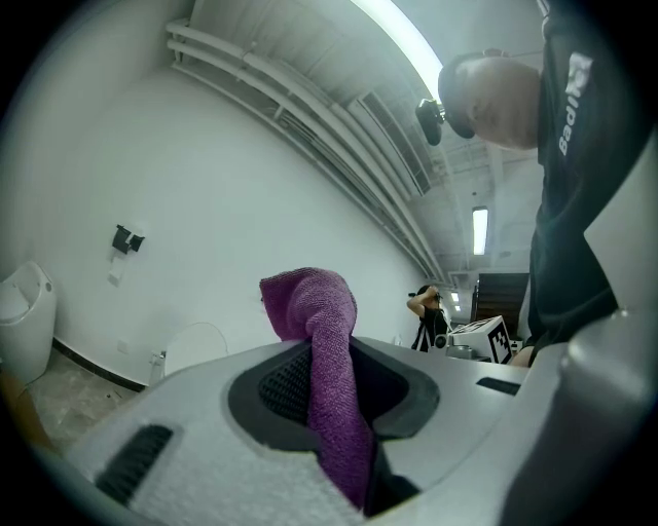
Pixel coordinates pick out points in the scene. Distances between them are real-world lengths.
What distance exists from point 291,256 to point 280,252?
0.110 m

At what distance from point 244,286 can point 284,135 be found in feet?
4.671

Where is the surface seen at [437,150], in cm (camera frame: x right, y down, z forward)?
(112.3, -116.0, 119.5)

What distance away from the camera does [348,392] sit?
72mm

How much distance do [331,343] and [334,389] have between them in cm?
2.6

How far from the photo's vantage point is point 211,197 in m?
0.923

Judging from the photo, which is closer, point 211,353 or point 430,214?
point 211,353

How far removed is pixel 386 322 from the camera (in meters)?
2.328

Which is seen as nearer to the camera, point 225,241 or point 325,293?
point 325,293

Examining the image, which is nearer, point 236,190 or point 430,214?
point 236,190

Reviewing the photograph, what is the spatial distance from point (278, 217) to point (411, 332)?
3.528 meters

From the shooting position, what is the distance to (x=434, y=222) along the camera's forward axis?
2220 mm

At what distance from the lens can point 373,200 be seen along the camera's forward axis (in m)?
1.920

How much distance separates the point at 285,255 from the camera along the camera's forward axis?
1302mm

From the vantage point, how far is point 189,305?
32.39 inches

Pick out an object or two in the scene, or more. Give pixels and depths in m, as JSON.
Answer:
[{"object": "lid", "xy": [195, 349], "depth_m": 0.630}, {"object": "cloth", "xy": [315, 307], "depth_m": 0.097}]

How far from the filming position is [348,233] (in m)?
1.810

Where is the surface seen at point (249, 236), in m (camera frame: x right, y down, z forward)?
(-0.605, -0.202, 1.114)
